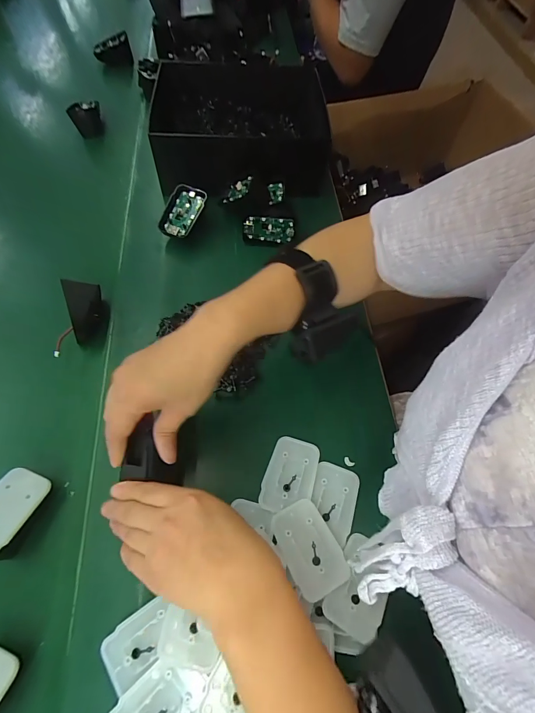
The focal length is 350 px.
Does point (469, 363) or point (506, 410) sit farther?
point (469, 363)

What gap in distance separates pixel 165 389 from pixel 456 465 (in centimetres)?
19.2

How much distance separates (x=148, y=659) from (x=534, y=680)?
24.4cm

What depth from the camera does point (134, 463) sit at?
0.976 ft

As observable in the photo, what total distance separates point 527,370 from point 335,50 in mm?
766

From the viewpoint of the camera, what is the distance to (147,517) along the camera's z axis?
9.88 inches

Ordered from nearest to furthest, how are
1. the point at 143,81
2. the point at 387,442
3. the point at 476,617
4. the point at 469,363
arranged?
the point at 476,617 < the point at 469,363 < the point at 387,442 < the point at 143,81

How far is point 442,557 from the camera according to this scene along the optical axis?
0.172m

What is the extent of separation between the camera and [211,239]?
0.450m

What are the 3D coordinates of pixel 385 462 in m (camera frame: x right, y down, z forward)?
(0.115, 0.103, 0.339)

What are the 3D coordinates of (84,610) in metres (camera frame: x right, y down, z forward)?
(-0.147, 0.204, 0.279)

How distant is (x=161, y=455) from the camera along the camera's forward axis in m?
0.290

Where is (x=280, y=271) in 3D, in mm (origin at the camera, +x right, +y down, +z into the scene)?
(11, -72, 294)

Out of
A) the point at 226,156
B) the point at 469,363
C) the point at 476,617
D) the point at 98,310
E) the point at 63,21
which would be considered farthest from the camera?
the point at 63,21

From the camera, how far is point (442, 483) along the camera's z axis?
187 millimetres

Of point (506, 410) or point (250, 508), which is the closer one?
point (506, 410)

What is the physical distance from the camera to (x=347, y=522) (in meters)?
0.312

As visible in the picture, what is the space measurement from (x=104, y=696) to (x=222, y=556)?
143mm

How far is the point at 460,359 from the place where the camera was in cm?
21.4

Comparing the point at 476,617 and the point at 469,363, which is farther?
the point at 469,363

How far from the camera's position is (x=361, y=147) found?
0.853 meters

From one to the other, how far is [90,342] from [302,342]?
0.244 m

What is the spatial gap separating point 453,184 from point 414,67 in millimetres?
735
